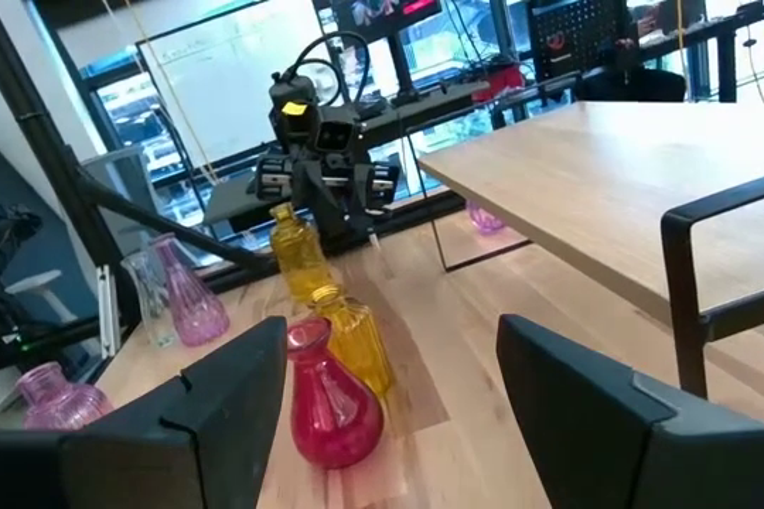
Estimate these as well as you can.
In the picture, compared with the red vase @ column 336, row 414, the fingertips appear higher.
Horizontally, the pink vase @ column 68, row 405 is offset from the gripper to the left.
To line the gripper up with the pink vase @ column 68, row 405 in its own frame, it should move 21.9 cm to the left and 16.3 cm down.
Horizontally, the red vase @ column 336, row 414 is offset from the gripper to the left.
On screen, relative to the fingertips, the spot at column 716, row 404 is lower.
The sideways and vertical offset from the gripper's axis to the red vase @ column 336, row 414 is 2.2 cm to the left and 15.6 cm down.
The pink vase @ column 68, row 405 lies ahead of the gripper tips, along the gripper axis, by 17.9 cm.
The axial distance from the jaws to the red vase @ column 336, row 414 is 16.0 cm.
